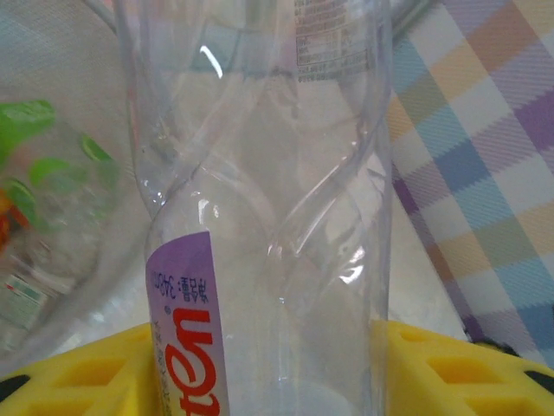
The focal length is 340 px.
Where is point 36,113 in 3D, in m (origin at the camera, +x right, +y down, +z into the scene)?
(-0.157, -0.064, 0.225)

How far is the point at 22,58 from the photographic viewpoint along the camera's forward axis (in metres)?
0.231

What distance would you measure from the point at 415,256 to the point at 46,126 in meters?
0.685

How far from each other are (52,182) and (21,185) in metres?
0.018

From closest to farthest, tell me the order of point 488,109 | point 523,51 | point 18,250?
point 18,250 → point 523,51 → point 488,109

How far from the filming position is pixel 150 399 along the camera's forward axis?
68 millimetres

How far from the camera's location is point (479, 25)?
0.647 meters

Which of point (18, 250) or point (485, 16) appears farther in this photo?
point (485, 16)

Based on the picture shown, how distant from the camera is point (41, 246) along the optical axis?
0.217 m

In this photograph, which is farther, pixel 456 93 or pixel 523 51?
pixel 456 93

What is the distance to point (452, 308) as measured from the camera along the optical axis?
708 millimetres

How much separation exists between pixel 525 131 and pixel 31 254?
0.762 meters

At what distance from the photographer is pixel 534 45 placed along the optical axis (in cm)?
58.9

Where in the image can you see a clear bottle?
(260, 217)

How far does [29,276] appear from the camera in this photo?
0.714ft

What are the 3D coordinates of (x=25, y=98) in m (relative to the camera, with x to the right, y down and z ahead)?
(-0.170, -0.076, 0.232)

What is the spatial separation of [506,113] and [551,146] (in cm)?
9.5

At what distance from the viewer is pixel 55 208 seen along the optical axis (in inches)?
8.42
